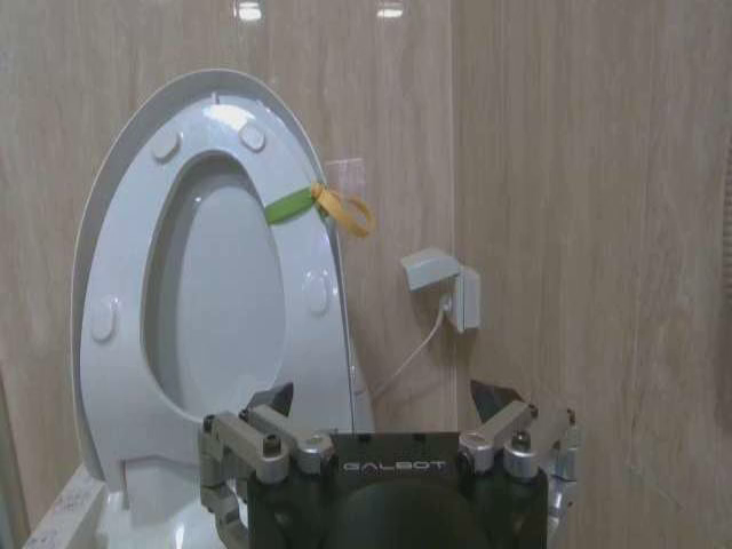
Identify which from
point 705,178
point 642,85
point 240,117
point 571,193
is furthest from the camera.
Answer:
point 240,117

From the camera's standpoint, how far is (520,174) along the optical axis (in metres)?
0.619

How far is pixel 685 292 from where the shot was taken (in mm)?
348

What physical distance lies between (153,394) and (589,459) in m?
0.599

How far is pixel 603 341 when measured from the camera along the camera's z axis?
454 millimetres

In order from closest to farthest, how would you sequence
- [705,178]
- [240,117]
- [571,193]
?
[705,178] < [571,193] < [240,117]

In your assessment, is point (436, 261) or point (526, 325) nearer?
point (526, 325)

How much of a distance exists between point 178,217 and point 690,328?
0.645 meters

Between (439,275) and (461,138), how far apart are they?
24.7cm

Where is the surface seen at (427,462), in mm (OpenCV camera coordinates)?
(23, 53, 144)

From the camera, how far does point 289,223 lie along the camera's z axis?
21.60 inches

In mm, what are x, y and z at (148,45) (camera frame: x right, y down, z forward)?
(-469, -377, 792)

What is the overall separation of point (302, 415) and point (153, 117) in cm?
41.4

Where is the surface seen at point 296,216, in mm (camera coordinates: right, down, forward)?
(-104, -70, 551)

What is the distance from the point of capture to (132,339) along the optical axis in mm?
509

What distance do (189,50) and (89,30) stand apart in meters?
0.197

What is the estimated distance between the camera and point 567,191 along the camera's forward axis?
1.651 ft

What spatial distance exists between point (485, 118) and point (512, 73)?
0.368 ft

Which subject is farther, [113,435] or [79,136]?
[79,136]

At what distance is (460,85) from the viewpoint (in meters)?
0.847

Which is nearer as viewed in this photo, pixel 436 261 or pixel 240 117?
pixel 240 117

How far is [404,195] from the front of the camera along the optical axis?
2.969 ft

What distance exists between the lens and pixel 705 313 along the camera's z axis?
331mm
